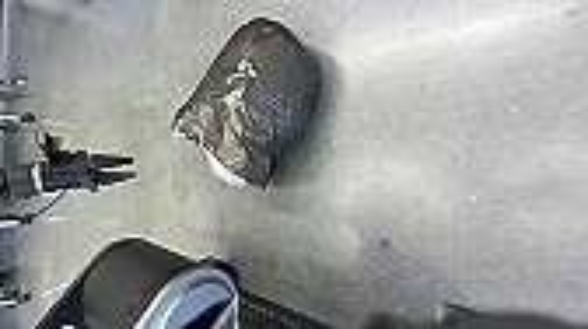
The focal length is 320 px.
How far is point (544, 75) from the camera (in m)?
0.485
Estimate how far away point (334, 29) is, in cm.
70.0
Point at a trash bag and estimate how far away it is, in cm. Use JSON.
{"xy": [264, 106], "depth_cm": 61.0}
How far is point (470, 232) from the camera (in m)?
0.534
